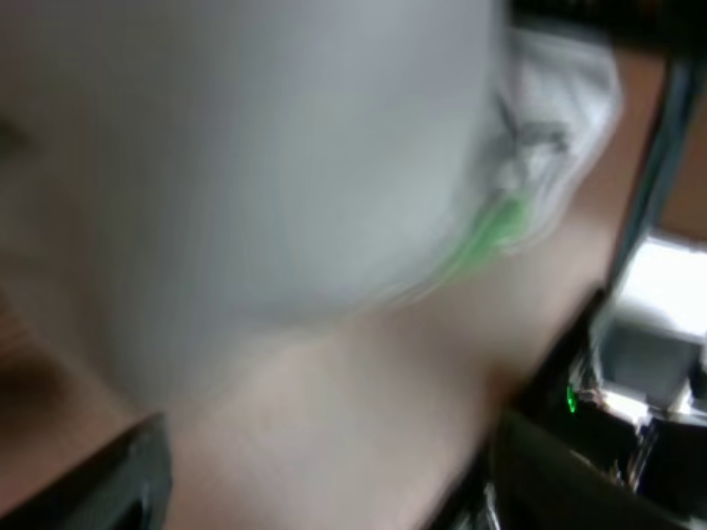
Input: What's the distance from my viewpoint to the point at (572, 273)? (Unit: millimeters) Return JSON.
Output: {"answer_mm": 420}
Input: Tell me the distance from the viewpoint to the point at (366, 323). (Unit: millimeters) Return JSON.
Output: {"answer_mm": 172}
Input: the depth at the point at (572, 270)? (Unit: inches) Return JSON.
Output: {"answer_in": 16.4}
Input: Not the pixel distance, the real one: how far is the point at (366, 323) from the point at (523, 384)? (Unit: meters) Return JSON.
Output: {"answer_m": 0.306}
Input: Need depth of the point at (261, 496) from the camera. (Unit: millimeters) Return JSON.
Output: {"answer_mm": 159}
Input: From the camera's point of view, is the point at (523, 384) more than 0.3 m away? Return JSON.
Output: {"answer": true}
